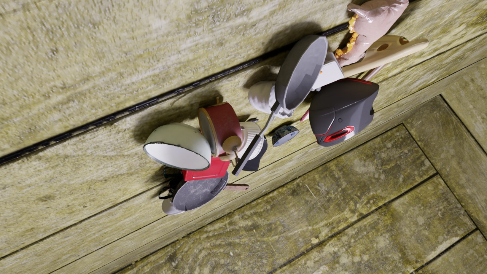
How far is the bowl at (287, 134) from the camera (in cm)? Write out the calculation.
Opposite edges: (272, 145), (299, 130)
Physical size parallel to the image plane ~ 11.4 cm
Apparent size = sqrt((299 - 272)**2 + (145 - 130)**2) = 31 px
Focal length ~ 350 px
Depth = focal length * physical size / apparent size = 350 * 11.4 / 31 = 128.7 cm
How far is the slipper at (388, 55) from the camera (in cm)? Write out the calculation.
Opposite edges: (342, 71), (427, 39)
Physical size parallel to the image plane ~ 25.2 cm
Apparent size = sqrt((427 - 342)**2 + (71 - 39)**2) = 91 px
Depth = focal length * physical size / apparent size = 350 * 25.2 / 91 = 96.9 cm
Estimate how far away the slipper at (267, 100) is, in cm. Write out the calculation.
Opposite edges: (259, 81), (284, 118)
Physical size parallel to the image plane ~ 11.6 cm
Apparent size = sqrt((284 - 259)**2 + (118 - 81)**2) = 45 px
Depth = focal length * physical size / apparent size = 350 * 11.6 / 45 = 90.2 cm
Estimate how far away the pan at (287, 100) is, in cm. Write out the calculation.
Opposite edges: (308, 35), (239, 173)
Physical size parallel to the image plane ~ 33.8 cm
Apparent size = sqrt((308 - 239)**2 + (173 - 35)**2) = 154 px
Depth = focal length * physical size / apparent size = 350 * 33.8 / 154 = 76.8 cm
